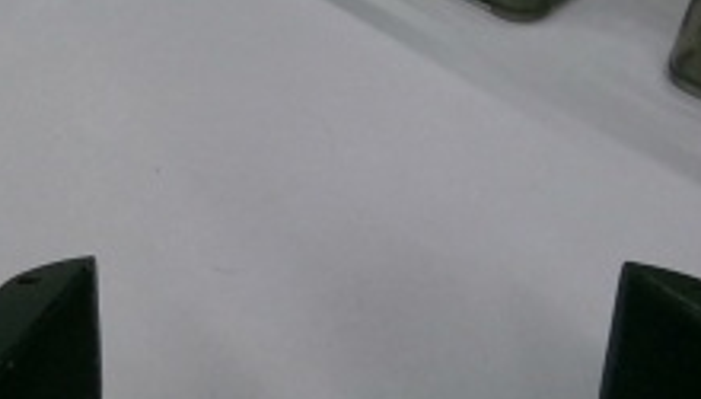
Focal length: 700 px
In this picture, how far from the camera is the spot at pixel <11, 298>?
Depth: 77 millimeters.

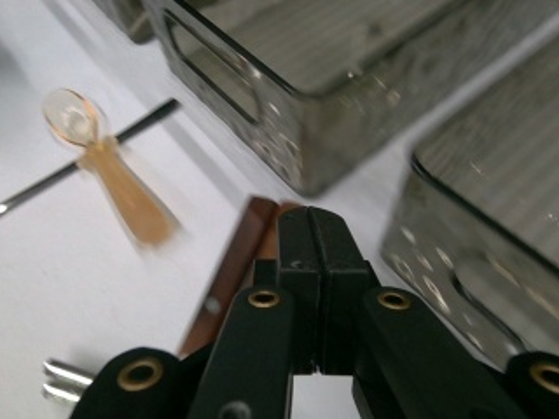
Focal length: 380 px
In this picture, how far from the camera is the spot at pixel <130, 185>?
Depth: 209 millimeters.

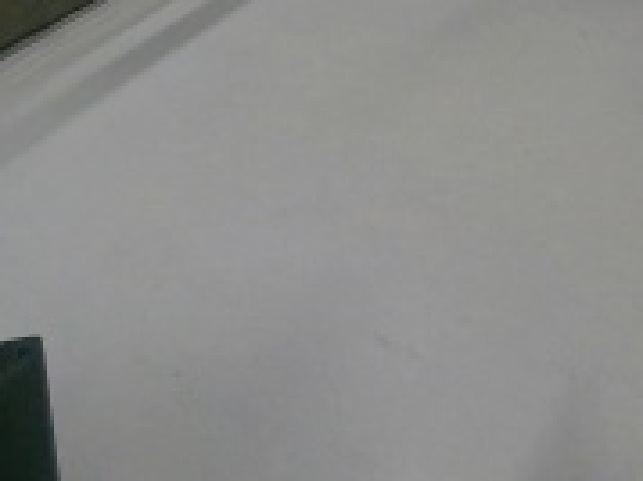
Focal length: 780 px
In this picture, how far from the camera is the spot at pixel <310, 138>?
Depth: 208 millimeters.

